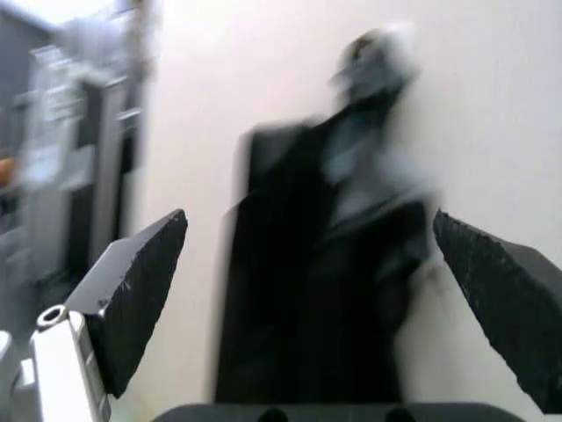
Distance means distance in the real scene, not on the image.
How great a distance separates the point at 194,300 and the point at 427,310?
1.362 ft

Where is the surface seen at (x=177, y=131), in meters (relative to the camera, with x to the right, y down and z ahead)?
(-0.222, -0.137, 0.637)

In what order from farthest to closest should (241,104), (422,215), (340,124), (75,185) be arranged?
(75,185) → (241,104) → (340,124) → (422,215)

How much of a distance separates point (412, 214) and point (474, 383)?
16.6cm

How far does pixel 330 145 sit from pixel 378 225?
0.432ft

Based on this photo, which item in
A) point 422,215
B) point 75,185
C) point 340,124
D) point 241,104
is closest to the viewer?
point 422,215

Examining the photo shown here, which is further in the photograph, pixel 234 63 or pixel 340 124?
pixel 234 63

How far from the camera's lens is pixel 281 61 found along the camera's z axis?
1.507 feet

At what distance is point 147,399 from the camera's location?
64.7 centimetres

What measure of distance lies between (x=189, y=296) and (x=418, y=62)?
1.610ft

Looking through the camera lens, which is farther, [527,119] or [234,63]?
[234,63]

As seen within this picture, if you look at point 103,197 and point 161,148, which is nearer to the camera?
point 161,148

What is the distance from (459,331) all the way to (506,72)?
0.198 metres

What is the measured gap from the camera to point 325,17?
1.354 ft

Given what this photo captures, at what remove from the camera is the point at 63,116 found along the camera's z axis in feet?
3.420

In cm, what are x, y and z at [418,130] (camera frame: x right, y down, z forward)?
(16.2, -7.1, 32.4)

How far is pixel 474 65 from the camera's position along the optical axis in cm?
29.3

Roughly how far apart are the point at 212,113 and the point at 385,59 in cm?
35.4

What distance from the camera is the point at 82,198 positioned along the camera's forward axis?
3.604 ft

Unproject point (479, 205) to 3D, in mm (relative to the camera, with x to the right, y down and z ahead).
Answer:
(204, -6, 284)

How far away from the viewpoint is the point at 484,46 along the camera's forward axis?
288 millimetres

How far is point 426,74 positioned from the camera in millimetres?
322

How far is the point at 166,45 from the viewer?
2.257 feet
